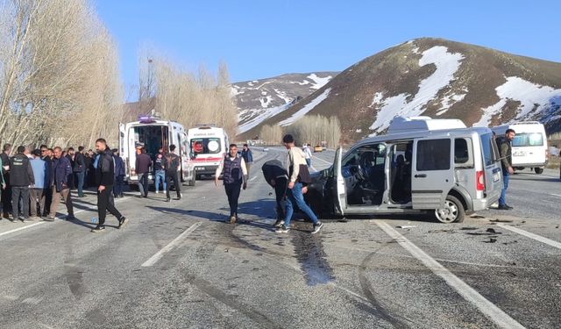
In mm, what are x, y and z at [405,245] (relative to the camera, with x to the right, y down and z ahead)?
(1939, 1252, 8328)

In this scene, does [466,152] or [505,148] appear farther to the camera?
[505,148]

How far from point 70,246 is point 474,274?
6380 millimetres

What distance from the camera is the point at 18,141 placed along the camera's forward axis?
24.8 meters

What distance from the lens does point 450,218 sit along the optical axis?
10.2 meters

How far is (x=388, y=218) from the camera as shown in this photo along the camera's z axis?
1115cm

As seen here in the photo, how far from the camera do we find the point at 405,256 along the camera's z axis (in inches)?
297

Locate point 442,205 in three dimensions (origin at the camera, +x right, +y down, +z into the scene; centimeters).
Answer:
(305, 78, 1013)

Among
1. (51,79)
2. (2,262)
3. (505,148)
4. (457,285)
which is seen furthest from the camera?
(51,79)

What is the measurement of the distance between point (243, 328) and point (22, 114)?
2227 centimetres

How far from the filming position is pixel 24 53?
22.7 m

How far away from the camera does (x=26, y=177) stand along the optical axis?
12.0 meters

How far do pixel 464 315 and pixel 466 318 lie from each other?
10 centimetres

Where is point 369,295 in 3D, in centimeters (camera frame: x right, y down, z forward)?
(94, 139, 569)

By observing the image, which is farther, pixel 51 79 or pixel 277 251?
pixel 51 79

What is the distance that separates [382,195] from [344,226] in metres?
0.99

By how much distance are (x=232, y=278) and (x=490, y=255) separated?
361 cm

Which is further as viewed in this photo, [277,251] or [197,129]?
[197,129]

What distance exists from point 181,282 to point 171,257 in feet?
4.99

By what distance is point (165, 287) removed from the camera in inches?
243

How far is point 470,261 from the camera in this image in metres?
7.15

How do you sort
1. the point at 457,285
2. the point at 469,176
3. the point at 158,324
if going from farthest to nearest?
the point at 469,176, the point at 457,285, the point at 158,324

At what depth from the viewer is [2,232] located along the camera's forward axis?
10758 mm
